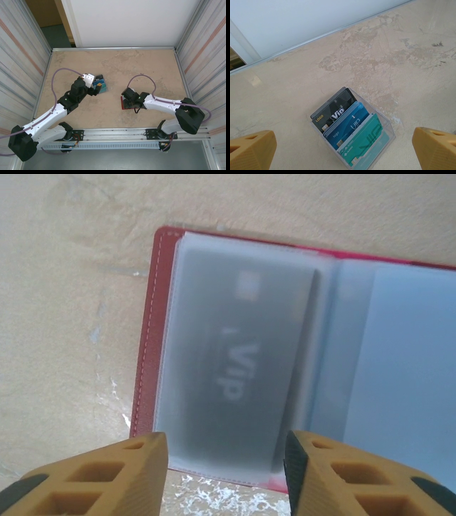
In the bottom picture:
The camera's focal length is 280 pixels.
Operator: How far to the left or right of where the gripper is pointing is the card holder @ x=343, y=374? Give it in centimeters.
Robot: 4.7 centimeters right
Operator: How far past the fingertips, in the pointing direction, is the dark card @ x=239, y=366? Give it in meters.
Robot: 0.031 meters
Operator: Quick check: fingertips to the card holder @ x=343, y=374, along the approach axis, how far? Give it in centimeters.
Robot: 2.9 centimeters
